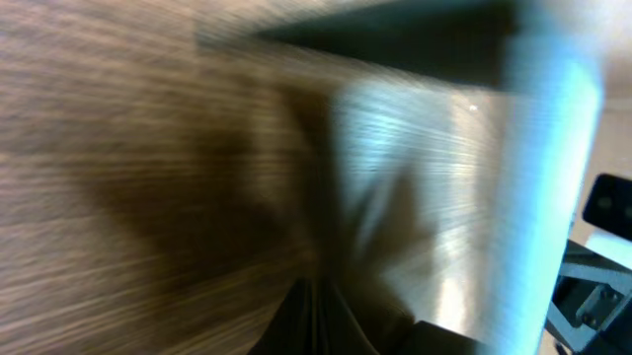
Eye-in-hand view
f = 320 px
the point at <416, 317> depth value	0.267 m
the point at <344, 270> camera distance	0.183 m
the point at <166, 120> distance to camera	0.101 m
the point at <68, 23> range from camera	0.080 m
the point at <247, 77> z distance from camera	0.123 m
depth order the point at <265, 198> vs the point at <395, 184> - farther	the point at <395, 184>
